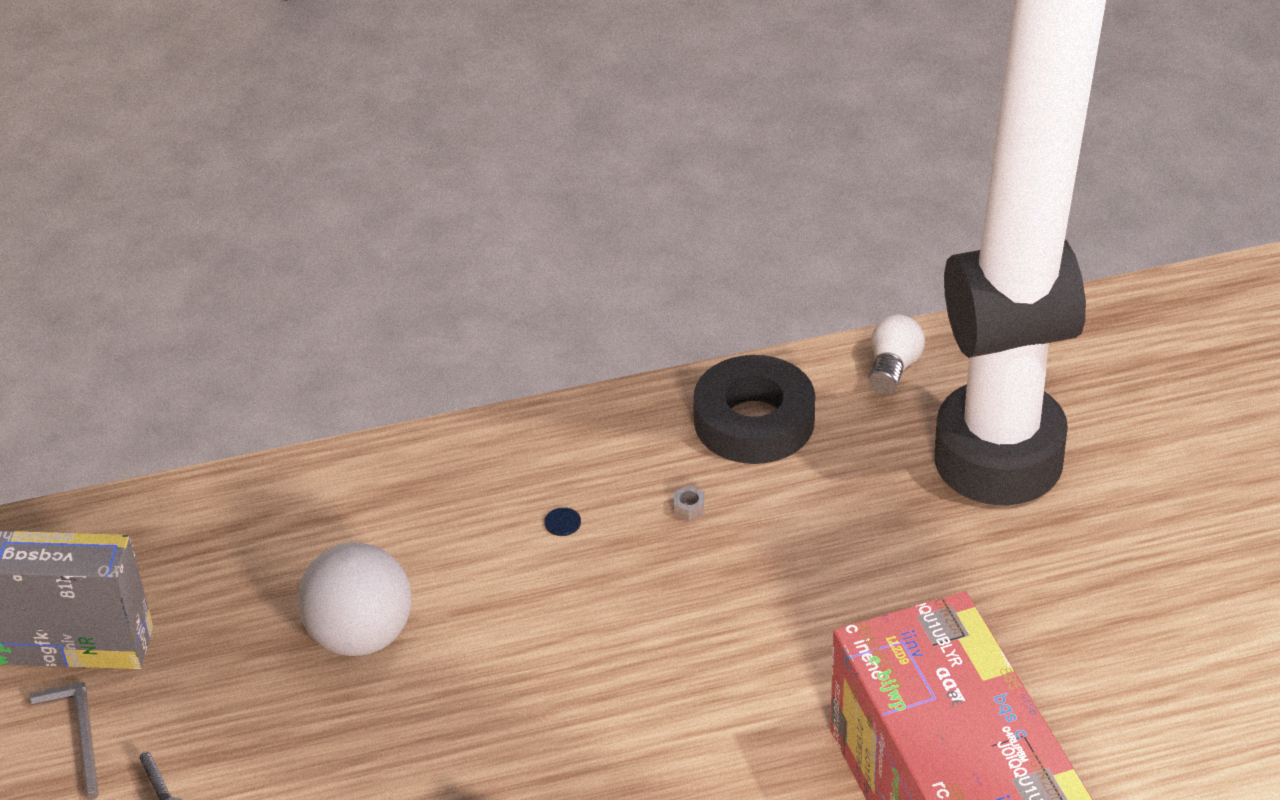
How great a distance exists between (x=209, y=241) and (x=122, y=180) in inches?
5.65

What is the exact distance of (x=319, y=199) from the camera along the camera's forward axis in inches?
99.81

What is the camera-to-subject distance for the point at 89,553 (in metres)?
1.225

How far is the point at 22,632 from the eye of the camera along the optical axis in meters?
1.248

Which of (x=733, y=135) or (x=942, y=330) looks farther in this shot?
(x=733, y=135)

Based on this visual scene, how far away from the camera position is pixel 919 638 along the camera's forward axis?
3.806 ft

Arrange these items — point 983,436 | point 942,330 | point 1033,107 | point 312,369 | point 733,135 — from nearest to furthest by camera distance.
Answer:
point 1033,107
point 983,436
point 942,330
point 312,369
point 733,135

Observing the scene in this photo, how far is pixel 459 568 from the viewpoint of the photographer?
1.305 metres

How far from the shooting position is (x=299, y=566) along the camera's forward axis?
4.296 feet

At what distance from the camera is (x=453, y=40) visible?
2726mm

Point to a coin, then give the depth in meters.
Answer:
(562, 521), 1.324 meters

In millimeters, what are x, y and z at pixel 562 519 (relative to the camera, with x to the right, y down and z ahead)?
(-41, 63, 1325)

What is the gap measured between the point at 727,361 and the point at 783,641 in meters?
0.190

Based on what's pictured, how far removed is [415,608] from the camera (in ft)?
4.218

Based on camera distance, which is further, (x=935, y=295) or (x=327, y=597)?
(x=935, y=295)

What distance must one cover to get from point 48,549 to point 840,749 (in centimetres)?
39.9

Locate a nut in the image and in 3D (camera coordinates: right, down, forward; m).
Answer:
(689, 497), at (0.026, 0.052, 1.331)

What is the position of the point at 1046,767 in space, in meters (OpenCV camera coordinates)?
(0.179, 0.162, 1.104)

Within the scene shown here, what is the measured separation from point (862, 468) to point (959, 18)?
1.467 m
